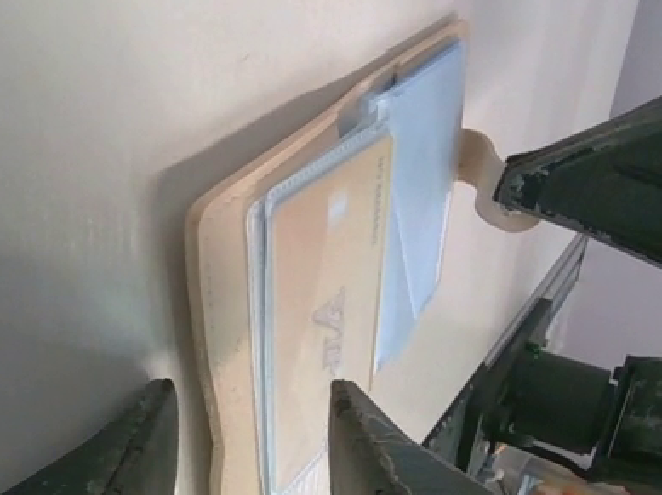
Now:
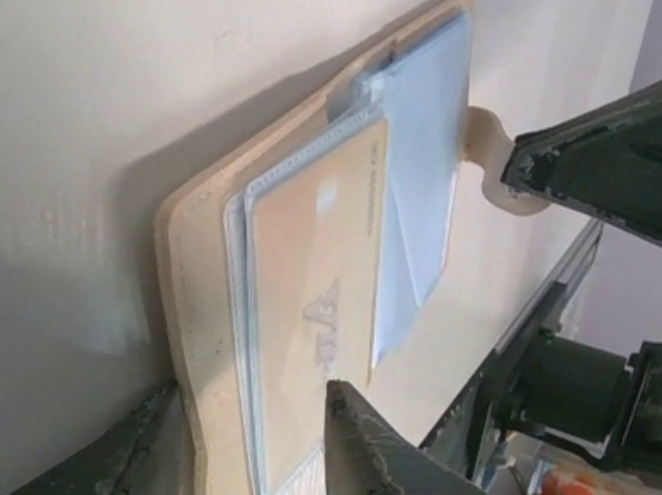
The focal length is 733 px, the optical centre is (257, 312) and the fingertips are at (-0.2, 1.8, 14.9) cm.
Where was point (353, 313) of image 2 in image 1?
[357, 320]
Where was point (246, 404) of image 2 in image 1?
[259, 402]
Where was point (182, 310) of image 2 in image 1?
[207, 308]
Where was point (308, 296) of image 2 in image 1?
[318, 301]
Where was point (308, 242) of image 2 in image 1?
[320, 249]
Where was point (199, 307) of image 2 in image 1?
[221, 306]
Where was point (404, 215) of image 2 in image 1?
[404, 228]
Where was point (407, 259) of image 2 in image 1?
[406, 270]
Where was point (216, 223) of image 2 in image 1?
[240, 227]
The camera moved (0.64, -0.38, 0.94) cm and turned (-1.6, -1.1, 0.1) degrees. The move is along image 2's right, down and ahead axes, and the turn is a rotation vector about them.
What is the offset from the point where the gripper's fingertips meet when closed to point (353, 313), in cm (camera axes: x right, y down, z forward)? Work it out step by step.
Match in image 1: (357, 320)
Lens distortion: small
With the camera's turn undone = (357, 320) rotated by (1.6, 1.1, -0.1) degrees = (371, 299)
Parallax in x = 371 - 353 = 18 px
Pixels from centre = 371 - 257 = 114 px
Depth = (focal length * move right - pixels from centre * move ahead) / parallax = (733 * 0.64 - 114 * 0.94) / 18 = (469.12 - 107.16) / 18 = 361.96 / 18 = 20.1 cm
Right of the camera = (x - centre x) * depth / focal length = (353 - 257) * 20.1 / 733 = 2.6 cm
Down from the camera = (y - centre y) * depth / focal length = (313 - 312) * 20.1 / 733 = 0.0 cm
Offset = (right, down, depth) - fingertips = (2.6, 0.0, 20.1) - (-0.2, 1.8, 14.9) = (2.8, -1.8, 5.2) cm
Between the fingers? no
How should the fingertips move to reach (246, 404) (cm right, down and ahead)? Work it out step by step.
Match in image 1: (259, 402)
Lens distortion: small
With the camera's turn undone = (259, 402) rotated by (1.6, 1.1, -0.1) degrees = (273, 381)
Parallax in x = 273 - 246 = 27 px
Pixels from centre = 273 - 257 = 16 px
Depth = (focal length * move right - pixels from centre * move ahead) / parallax = (733 * 0.64 - 16 * 0.94) / 27 = (469.12 - 15.04) / 27 = 454.08 / 27 = 16.8 cm
Right of the camera = (x - centre x) * depth / focal length = (246 - 257) * 16.8 / 733 = -0.3 cm
Down from the camera = (y - centre y) * depth / focal length = (404 - 312) * 16.8 / 733 = 2.1 cm
Offset = (right, down, depth) - fingertips = (-0.3, 2.1, 16.8) - (-0.2, 1.8, 14.9) = (-0.1, 0.3, 1.9) cm
Between the fingers? maybe
